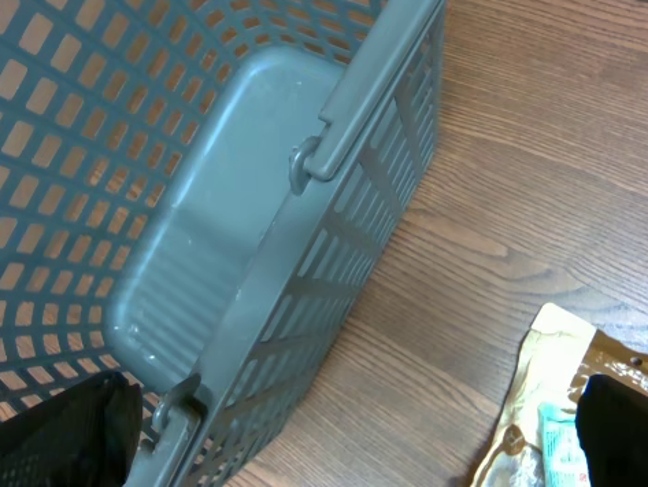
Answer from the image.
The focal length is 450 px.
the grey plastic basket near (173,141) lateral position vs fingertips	17.1cm left
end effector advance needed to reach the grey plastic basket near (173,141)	36.6cm
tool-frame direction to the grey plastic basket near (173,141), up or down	down
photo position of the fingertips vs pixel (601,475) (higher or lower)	higher
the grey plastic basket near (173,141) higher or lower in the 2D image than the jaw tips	higher
